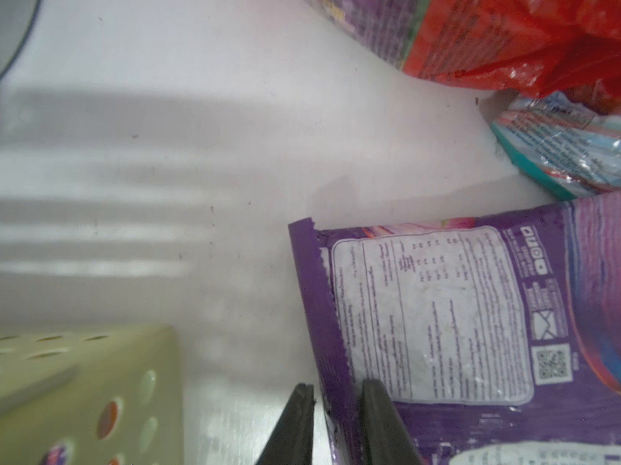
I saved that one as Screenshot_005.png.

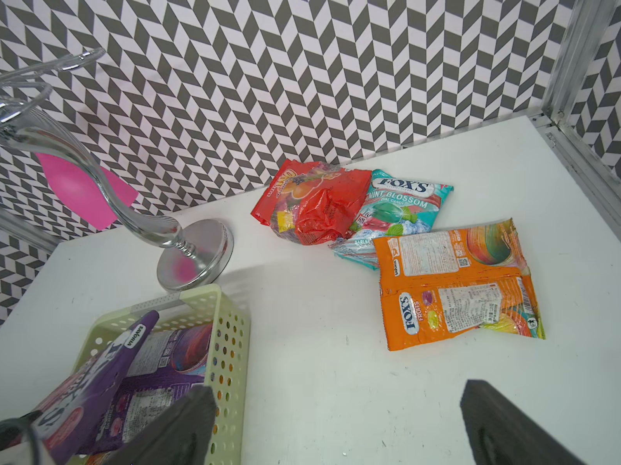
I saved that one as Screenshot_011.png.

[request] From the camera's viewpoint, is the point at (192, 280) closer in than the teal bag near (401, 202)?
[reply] no
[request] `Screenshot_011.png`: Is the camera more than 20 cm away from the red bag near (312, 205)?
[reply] yes
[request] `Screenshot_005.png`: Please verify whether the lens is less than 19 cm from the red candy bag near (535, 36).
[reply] yes
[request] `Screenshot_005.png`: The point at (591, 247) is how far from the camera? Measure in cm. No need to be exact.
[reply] It's roughly 9 cm from the lens.
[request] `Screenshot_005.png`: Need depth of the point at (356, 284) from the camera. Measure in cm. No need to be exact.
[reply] It's about 9 cm away.
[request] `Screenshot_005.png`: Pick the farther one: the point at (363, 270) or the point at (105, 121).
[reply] My answer is the point at (105, 121).
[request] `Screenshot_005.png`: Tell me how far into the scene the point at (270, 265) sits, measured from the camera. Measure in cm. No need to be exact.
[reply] 11 cm or so.
